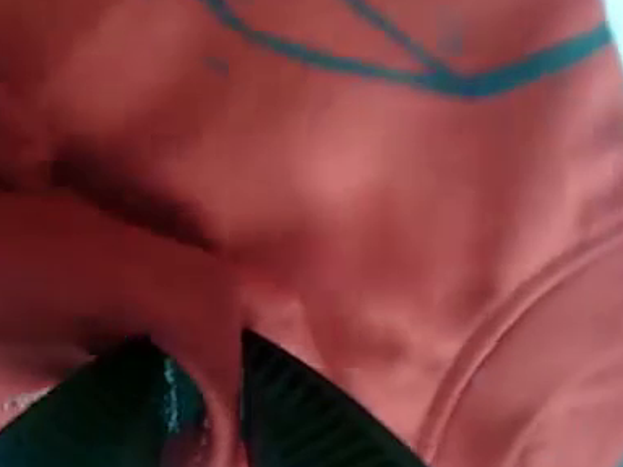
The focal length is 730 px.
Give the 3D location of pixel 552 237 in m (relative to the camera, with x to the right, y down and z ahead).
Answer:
(0.048, 0.001, 0.151)

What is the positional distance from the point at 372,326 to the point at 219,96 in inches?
2.22

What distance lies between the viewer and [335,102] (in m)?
0.14

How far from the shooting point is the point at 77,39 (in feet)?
0.40

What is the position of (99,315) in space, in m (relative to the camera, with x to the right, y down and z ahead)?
(-0.038, 0.015, 0.127)

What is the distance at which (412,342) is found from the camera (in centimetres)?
15.4

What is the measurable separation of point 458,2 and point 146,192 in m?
0.07

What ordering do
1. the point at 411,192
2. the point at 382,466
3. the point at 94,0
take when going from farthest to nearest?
1. the point at 411,192
2. the point at 94,0
3. the point at 382,466

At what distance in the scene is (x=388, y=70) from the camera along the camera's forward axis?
0.444 feet

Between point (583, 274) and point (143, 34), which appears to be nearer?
point (143, 34)

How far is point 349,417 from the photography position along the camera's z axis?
10.9 cm

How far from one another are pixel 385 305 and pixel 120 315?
54 millimetres

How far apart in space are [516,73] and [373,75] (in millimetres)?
27

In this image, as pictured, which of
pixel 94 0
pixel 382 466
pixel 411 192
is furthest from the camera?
pixel 411 192

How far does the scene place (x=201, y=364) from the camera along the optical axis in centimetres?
12.5

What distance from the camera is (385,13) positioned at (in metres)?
0.13

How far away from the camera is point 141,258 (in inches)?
5.12

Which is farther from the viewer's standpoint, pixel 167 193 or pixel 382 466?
pixel 167 193

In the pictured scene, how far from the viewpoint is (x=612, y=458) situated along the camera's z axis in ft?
0.59

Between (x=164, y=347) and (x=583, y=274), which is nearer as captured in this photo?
(x=164, y=347)

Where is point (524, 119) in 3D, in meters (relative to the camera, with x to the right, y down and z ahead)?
(0.040, -0.021, 0.142)

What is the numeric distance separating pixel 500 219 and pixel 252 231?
0.161 feet
